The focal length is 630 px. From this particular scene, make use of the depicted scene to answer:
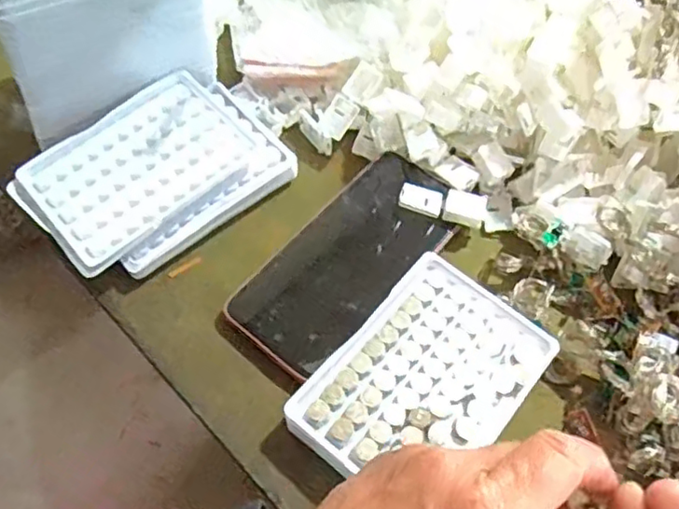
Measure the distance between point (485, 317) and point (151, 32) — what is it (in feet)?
0.916

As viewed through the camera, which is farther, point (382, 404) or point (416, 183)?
point (416, 183)

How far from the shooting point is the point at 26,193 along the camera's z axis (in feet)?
1.313

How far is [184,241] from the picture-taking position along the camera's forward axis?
40.5 centimetres

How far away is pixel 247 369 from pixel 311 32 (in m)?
0.251

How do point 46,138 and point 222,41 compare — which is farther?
point 222,41

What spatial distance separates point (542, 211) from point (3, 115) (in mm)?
378

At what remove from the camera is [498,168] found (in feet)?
1.378

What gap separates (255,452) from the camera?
0.348 m

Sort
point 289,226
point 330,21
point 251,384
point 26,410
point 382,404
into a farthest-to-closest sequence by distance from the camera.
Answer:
point 26,410 > point 330,21 > point 289,226 > point 251,384 > point 382,404

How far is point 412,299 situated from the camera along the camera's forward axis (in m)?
0.366

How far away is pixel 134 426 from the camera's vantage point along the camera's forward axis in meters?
1.067

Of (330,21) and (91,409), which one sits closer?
(330,21)

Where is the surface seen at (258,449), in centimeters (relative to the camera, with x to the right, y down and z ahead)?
(-4.4, 10.8, 34.9)

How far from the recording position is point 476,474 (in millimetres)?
223

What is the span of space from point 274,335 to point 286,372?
2.3cm

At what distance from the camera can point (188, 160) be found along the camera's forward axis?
411 mm

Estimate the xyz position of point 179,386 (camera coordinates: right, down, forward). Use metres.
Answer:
(-0.094, 0.077, 0.372)

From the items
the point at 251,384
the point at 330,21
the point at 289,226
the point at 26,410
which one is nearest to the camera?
the point at 251,384

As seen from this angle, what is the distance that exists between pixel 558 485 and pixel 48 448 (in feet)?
3.276

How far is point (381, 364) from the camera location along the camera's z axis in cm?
34.5

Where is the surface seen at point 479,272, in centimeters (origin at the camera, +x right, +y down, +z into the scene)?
(9.1, 1.2, 40.5)

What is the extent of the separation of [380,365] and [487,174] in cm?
15.8
